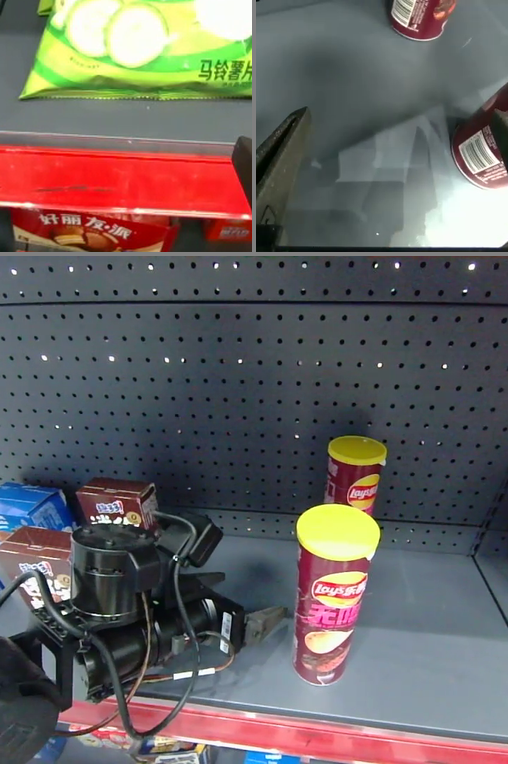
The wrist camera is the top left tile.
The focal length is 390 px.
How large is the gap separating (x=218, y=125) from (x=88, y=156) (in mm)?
90

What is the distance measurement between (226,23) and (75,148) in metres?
0.121

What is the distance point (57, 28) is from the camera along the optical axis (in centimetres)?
25.6

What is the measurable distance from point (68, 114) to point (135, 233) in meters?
0.367

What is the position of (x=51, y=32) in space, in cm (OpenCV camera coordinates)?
(-5.0, -6.1, 25.7)

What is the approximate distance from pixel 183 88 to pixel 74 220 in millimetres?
366

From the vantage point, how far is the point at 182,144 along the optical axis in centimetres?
25.7

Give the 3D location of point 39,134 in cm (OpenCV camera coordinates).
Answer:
(-5.6, 0.6, 24.6)

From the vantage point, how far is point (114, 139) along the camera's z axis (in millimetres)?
251

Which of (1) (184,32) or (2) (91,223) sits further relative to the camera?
(2) (91,223)

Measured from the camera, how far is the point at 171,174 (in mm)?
251

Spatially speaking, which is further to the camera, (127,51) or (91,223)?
(91,223)

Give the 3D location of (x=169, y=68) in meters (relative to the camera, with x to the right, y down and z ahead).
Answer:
(0.026, -0.036, 0.259)

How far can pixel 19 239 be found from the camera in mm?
626

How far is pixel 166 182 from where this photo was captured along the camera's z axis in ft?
0.829

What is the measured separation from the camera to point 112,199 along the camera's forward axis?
25.3 cm

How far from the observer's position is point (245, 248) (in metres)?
0.685

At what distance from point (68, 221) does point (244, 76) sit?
1.302 feet

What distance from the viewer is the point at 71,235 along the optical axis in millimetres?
604

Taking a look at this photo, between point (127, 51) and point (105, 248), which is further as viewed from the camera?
point (105, 248)

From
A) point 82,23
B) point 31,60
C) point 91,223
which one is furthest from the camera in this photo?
point 91,223

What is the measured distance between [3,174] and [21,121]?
0.037 metres

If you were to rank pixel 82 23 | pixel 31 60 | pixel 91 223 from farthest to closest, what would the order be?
1. pixel 91 223
2. pixel 31 60
3. pixel 82 23
